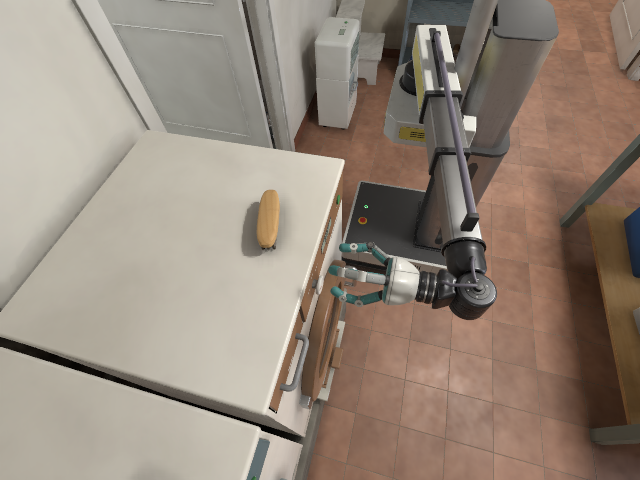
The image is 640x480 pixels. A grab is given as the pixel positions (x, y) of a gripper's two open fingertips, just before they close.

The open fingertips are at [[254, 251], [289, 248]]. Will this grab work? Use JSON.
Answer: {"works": false, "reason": "off_balance"}

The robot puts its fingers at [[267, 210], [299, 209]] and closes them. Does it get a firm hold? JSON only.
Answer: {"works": false, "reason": "finger_hits_object"}

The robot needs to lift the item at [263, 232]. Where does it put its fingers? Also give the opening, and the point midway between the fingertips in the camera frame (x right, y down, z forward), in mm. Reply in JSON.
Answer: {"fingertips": [[255, 223], [284, 223]], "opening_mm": 65, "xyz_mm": [-110, -37, 739]}

